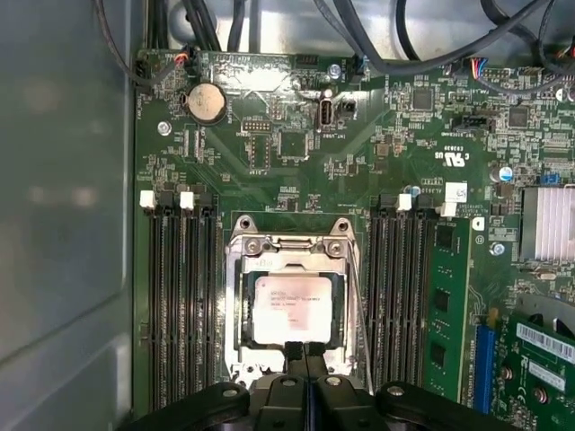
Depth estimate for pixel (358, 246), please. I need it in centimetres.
20.6cm or so.
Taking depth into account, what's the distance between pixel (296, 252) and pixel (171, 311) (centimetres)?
roughly 7.8cm
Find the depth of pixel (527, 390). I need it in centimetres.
17.5cm.
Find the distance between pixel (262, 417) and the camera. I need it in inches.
That's 3.6in.
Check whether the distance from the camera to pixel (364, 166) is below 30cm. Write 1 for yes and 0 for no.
1
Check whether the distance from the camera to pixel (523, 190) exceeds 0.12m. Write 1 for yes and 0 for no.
1
